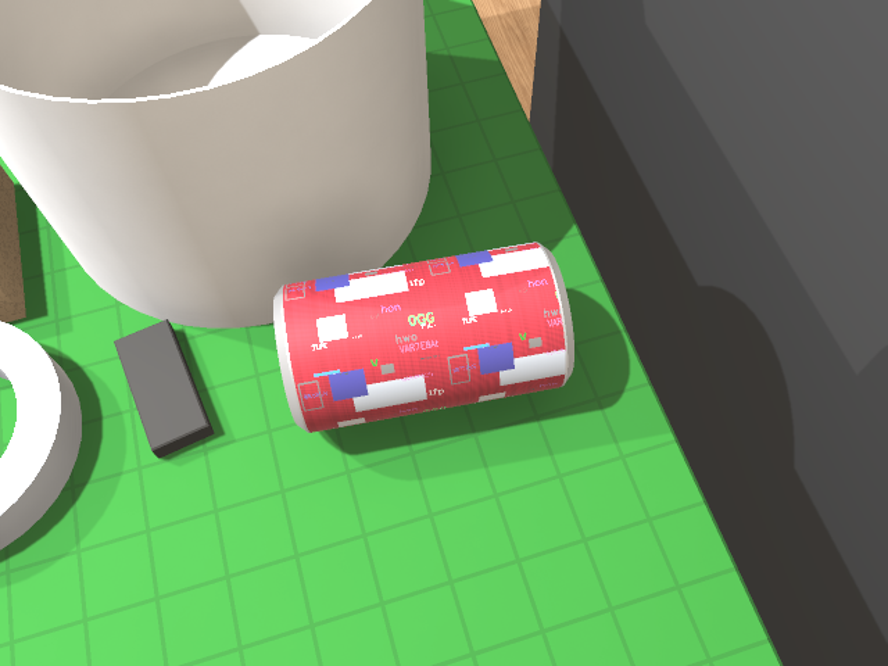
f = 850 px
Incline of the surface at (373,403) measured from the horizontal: 75°
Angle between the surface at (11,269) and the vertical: 0°
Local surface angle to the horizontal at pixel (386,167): 90°
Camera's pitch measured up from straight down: 29°
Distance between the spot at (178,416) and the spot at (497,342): 0.152 m
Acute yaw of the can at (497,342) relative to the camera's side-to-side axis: 11°
